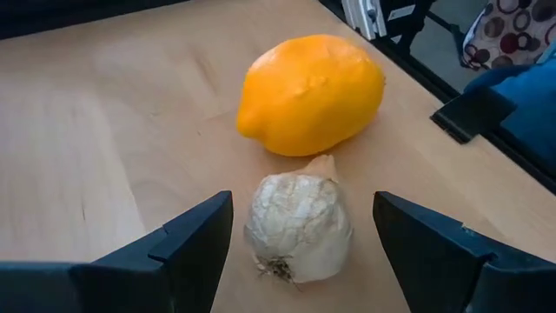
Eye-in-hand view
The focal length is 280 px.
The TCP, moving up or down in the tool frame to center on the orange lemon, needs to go 4 cm up.
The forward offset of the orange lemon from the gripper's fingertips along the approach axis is 2 cm.
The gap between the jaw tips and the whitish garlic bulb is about 2 cm.
